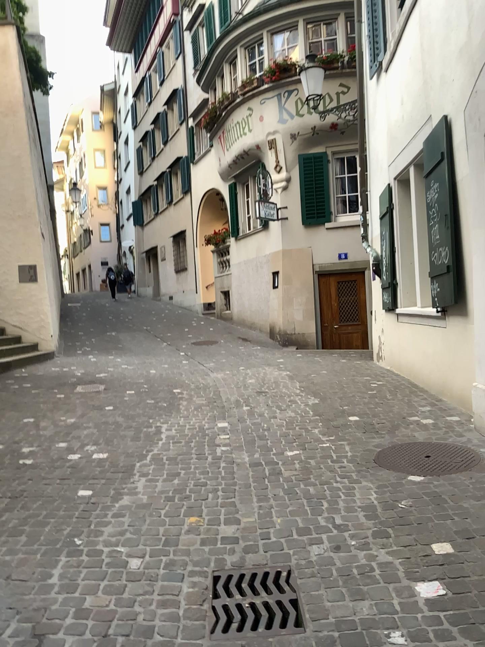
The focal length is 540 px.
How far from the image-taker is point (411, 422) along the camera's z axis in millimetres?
4586

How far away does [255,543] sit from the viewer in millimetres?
2717

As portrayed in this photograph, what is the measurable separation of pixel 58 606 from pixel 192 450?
2012 millimetres

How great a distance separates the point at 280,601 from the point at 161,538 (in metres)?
0.79

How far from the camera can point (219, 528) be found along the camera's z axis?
2.88 meters

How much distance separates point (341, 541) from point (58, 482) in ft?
6.25

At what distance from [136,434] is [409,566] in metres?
2.74

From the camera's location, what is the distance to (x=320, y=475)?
357 centimetres

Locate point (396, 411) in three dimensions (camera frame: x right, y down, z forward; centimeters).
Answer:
(142, 87, 492)

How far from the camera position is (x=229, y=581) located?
7.86 feet

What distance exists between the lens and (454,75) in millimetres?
4328

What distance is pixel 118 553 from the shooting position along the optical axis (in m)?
2.61

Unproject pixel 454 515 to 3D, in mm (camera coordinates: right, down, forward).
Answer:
(1121, 1046, 2828)

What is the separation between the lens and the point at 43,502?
3.22 meters

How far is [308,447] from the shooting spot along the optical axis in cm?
414

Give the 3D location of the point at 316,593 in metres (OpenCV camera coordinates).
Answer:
(0.31, 1.16, 2.25)
